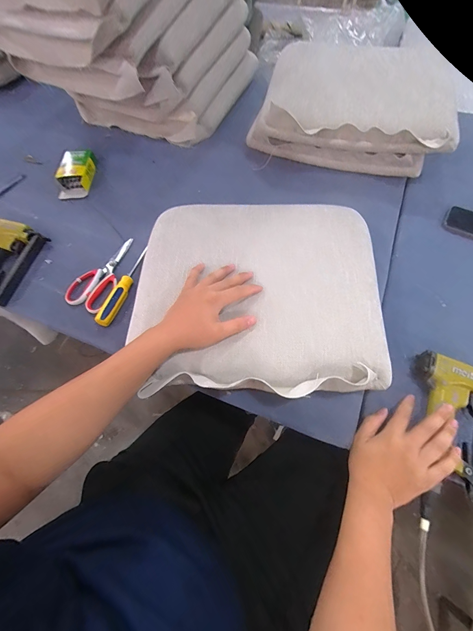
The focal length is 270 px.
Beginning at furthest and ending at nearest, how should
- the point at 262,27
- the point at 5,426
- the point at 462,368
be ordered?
1. the point at 262,27
2. the point at 462,368
3. the point at 5,426

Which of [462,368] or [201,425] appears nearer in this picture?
[462,368]

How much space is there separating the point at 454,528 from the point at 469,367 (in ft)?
3.18

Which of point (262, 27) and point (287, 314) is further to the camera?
point (262, 27)

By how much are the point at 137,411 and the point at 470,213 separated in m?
1.32

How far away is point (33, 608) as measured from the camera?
0.21 m

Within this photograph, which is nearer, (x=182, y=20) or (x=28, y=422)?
(x=28, y=422)

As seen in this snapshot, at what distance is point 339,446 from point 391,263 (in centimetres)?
40.5

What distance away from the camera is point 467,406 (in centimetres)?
44.9

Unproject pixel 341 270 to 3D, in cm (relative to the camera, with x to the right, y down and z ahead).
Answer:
(19.0, -8.1, 49.0)

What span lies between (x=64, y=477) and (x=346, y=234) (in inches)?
54.11

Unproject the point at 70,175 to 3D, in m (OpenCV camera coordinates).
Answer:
(-0.443, -0.372, 0.733)

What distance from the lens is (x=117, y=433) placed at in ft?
3.89

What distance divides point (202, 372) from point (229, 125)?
78.1cm

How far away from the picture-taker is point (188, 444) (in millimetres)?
650

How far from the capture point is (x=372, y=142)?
63.5 cm

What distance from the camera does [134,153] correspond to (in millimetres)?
791

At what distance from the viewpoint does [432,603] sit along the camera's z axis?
3.127 ft

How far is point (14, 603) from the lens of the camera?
209 millimetres

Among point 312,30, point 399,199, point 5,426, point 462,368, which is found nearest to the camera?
point 5,426

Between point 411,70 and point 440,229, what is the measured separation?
1.390ft

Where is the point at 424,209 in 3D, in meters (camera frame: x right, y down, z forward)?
(0.463, -0.261, 0.667)

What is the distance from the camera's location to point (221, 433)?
27.69 inches
